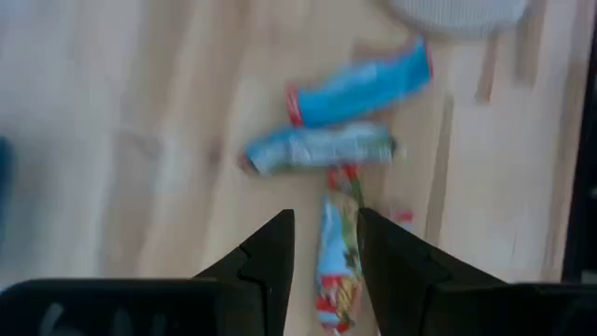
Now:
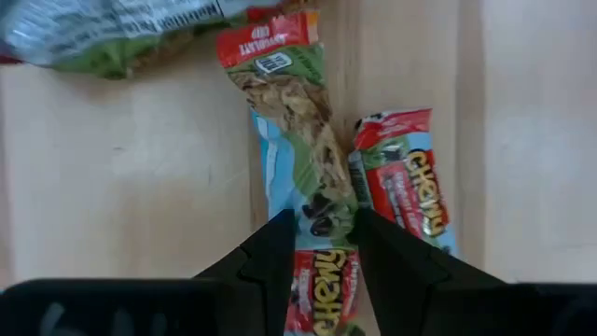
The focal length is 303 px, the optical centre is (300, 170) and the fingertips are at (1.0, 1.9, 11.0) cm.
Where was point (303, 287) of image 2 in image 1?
[332, 293]
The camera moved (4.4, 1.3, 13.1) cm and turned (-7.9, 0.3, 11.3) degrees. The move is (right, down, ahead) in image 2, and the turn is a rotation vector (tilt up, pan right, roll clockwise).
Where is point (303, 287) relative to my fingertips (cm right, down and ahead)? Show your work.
Match in image 1: (332, 293)
Lens distortion: small
With the camera's turn undone = (332, 293) rotated by (7.9, -0.3, -11.3) degrees = (348, 239)
Parallax in y = 239 - 287 = -48 px
Pixels from centre = 239 - 170 = 69 px
Depth = (focal length · move down - pixels from centre · move ahead) / parallax = (303 · 1.3 - 69 · 13.1) / (-48) = (393.9 - 903.9) / (-48) = -510 / (-48) = 10.6 cm
Right of the camera = (x - centre x) · depth / focal length = (303 - 300) · 10.6 / 303 = 0.1 cm
Down from the camera = (y - centre y) · depth / focal length = (287 - 170) · 10.6 / 303 = 4.1 cm
Offset = (right, down, depth) - fingertips = (0.1, 4.1, 10.6) - (1.0, 1.9, 11.0) = (-0.9, 2.2, -0.4) cm
Between the fingers? no
